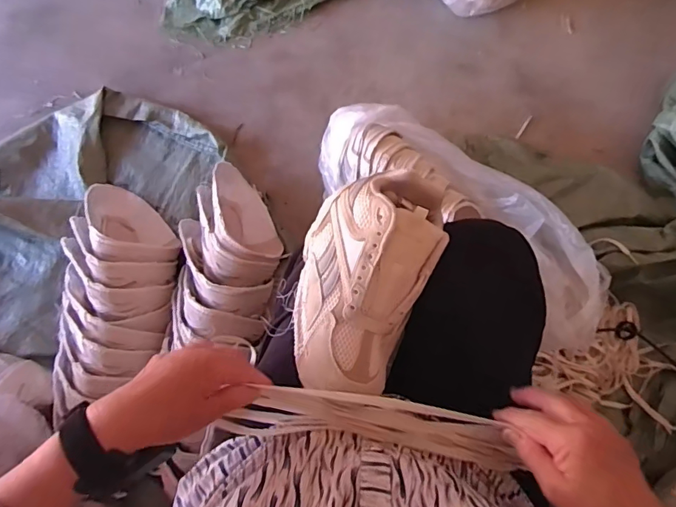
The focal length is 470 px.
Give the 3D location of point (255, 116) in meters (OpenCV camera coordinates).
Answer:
(-0.167, -0.277, 0.951)

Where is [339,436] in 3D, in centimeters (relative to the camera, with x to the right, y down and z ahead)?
(0.1, 16.4, 42.3)

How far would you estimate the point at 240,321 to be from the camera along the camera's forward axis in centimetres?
73.9

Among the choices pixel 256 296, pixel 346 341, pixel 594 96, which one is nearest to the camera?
pixel 346 341

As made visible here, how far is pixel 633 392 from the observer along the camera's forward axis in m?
0.829

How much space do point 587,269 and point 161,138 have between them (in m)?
0.805

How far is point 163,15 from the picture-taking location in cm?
100.6

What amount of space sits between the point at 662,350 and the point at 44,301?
1.143 metres

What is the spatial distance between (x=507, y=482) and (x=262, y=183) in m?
0.672

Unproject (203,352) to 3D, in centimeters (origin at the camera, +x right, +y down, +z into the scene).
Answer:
(-11.5, 8.5, 40.3)

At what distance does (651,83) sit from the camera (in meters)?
0.965

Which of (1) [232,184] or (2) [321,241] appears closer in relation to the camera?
(2) [321,241]

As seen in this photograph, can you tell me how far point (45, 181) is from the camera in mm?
936

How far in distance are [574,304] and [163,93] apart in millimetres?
879

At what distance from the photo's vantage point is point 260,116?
3.113 feet

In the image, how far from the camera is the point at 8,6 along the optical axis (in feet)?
3.309

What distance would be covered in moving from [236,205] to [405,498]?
2.096 feet

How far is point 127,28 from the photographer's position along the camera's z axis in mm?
1006

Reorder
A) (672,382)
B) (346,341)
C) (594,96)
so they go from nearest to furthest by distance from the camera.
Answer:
(346,341)
(672,382)
(594,96)

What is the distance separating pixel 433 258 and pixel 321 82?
2.070 ft

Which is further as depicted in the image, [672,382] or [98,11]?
[98,11]

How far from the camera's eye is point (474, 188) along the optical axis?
82.3cm

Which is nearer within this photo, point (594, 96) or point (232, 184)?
point (232, 184)
